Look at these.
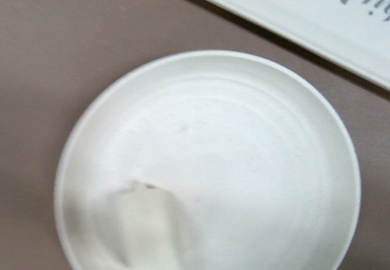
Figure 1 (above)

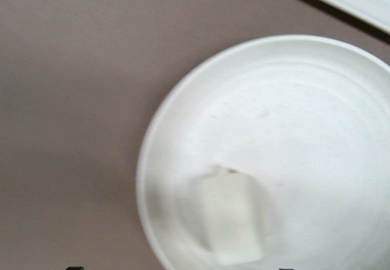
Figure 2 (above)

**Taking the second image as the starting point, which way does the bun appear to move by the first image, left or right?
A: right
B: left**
B

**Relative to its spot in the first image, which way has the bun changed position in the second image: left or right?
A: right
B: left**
A

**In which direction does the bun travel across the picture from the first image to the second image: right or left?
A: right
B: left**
A

